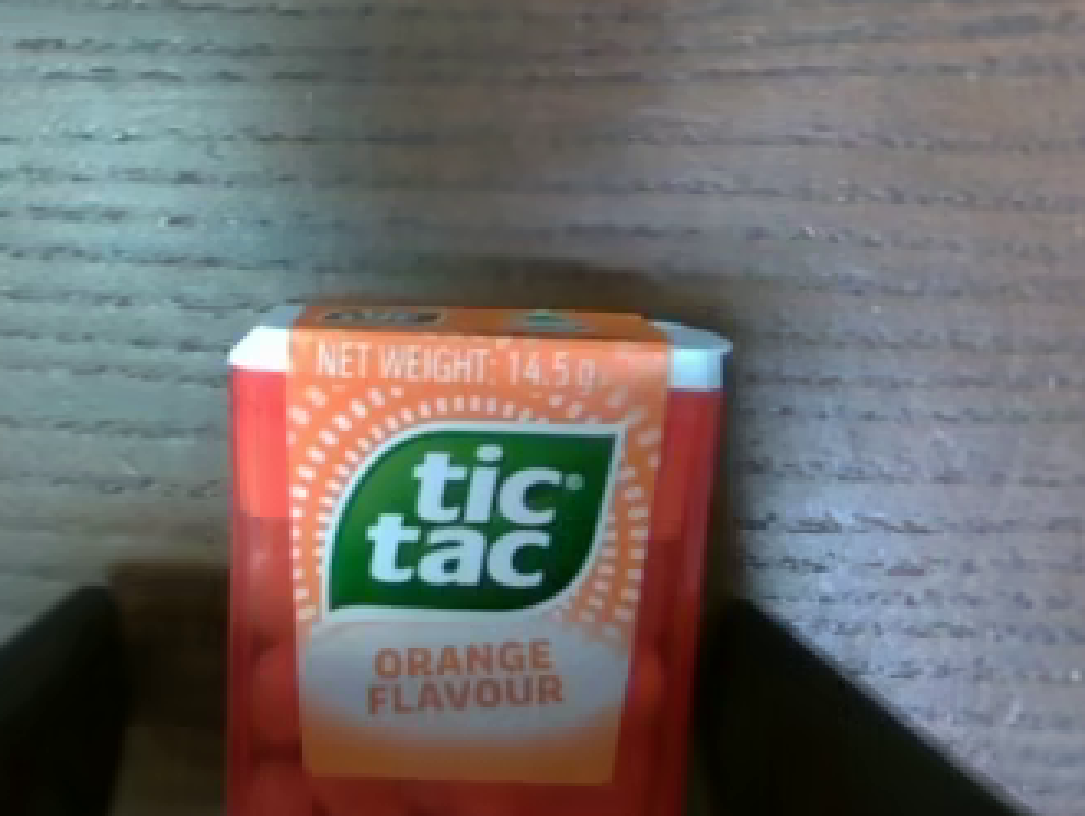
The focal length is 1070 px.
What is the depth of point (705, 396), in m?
0.08
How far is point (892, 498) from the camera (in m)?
0.09
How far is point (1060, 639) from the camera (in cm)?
9.1
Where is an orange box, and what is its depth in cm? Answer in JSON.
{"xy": [471, 442], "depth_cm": 8.0}
